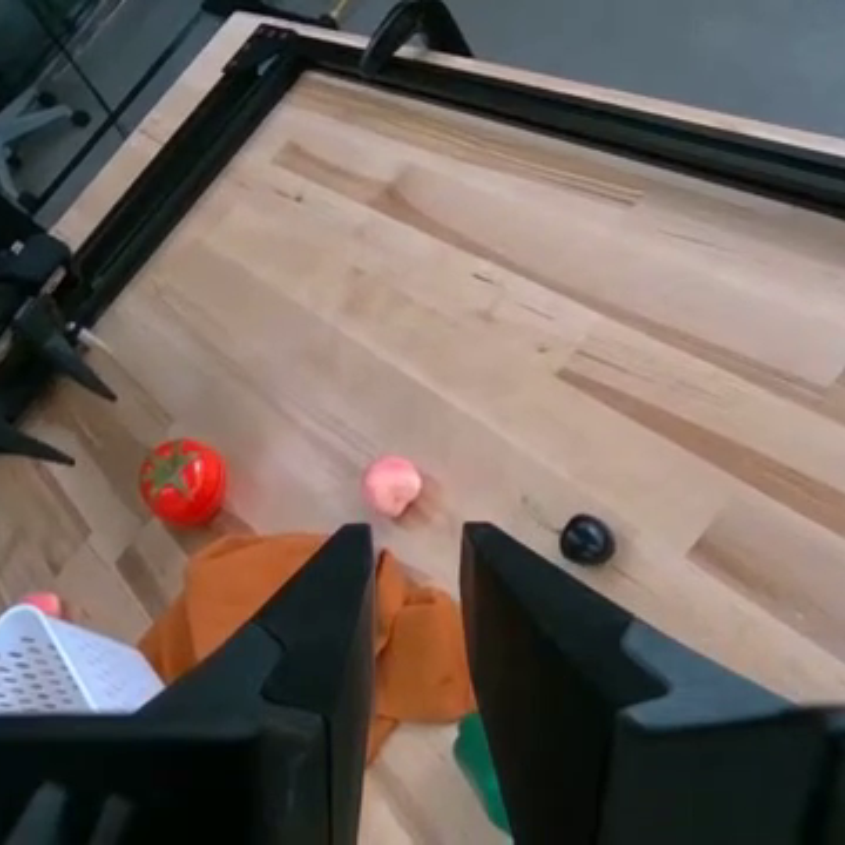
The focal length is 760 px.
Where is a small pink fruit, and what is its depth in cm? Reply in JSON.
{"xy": [393, 480], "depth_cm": 41.8}
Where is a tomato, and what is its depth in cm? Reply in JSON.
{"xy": [184, 477], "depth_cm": 47.0}
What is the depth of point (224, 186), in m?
0.671
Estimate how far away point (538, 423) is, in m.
0.410
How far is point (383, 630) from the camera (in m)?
0.384
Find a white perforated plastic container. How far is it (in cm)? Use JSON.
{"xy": [85, 667], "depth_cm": 37.8}
